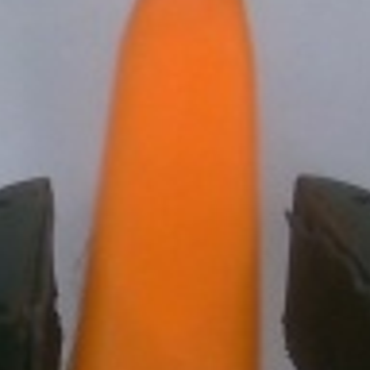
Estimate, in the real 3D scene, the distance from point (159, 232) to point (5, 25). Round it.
15 centimetres.
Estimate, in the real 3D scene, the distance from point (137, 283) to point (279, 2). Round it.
17 centimetres.
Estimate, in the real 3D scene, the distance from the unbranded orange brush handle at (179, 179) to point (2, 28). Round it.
15 centimetres.
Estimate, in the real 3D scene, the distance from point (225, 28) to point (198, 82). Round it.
1 centimetre.
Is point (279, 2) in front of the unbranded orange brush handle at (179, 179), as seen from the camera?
No.
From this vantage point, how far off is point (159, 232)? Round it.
9 centimetres.
